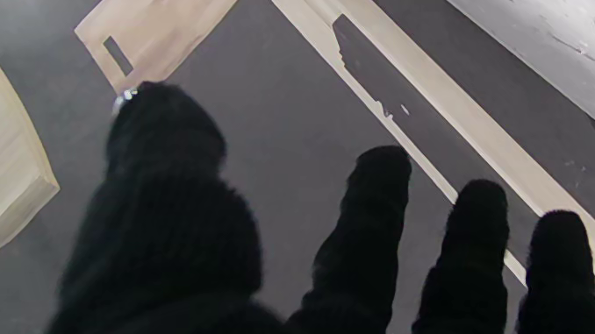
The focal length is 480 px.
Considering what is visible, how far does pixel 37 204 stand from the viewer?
2.222 feet

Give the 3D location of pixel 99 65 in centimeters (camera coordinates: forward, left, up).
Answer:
(67.3, 25.1, 13.5)

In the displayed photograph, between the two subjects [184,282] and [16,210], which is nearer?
[184,282]

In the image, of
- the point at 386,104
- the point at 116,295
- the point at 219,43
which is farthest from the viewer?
the point at 219,43

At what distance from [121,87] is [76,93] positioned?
0.068m

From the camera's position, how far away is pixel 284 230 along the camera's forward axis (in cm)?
54.1

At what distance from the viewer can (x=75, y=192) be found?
25.80 inches

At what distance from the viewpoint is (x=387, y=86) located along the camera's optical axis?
49.5 cm

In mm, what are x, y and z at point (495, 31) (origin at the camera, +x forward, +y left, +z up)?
(383, -170, 116)

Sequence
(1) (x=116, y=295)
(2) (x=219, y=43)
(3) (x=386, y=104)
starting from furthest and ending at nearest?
(2) (x=219, y=43) > (3) (x=386, y=104) > (1) (x=116, y=295)

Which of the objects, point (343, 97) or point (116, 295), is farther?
point (343, 97)

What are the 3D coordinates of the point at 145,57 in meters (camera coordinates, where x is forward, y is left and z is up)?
(0.648, 0.188, 0.141)

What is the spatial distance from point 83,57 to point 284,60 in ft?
0.940

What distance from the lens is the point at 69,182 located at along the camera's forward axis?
66.1cm

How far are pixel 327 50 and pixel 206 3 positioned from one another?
182 millimetres

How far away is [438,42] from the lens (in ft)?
1.543

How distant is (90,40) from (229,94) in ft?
0.736

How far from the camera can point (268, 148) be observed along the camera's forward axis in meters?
0.568

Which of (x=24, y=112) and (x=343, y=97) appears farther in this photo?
(x=24, y=112)

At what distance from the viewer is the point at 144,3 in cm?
66.2

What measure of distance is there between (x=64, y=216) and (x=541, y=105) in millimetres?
573

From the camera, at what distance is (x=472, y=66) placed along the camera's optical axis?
0.447m

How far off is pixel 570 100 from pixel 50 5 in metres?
0.691
